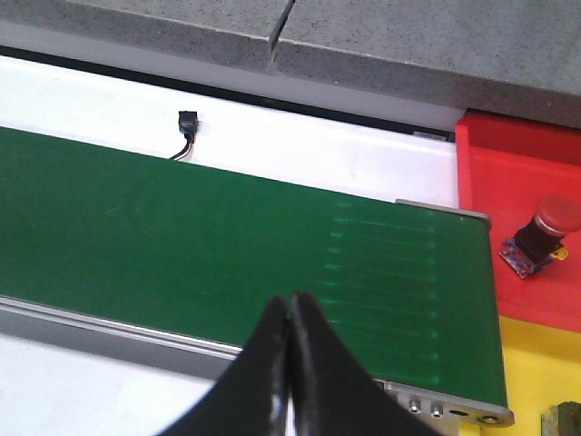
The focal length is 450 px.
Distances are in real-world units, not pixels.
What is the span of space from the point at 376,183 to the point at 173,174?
0.714 ft

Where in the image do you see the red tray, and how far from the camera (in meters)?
(508, 163), 0.508 meters

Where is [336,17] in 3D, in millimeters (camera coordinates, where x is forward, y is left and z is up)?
(504, -54, 213)

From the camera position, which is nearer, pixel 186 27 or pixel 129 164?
pixel 129 164

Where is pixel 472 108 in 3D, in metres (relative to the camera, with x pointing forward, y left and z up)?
(0.485, -0.199, 0.107)

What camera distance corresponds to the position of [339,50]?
46.3 cm

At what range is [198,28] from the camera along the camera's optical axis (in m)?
0.475

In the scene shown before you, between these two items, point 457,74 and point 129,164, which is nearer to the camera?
point 129,164

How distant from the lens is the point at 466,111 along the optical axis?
491mm

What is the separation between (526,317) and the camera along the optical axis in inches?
13.89

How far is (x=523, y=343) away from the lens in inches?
14.32

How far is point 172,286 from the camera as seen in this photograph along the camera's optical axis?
12.14 inches

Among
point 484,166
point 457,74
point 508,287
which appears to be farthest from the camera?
point 484,166

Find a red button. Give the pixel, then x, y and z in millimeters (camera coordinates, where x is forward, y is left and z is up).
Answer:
[545,228], at (369, -211, -17)

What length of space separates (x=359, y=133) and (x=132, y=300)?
33.2cm

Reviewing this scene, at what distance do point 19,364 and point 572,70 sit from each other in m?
0.576

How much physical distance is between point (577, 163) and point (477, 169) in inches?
4.57

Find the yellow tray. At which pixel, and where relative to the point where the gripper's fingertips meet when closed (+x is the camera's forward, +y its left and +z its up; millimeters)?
[526,364], offset (243, -187, -93)

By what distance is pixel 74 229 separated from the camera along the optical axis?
0.334 metres

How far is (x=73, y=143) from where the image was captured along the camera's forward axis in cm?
38.8
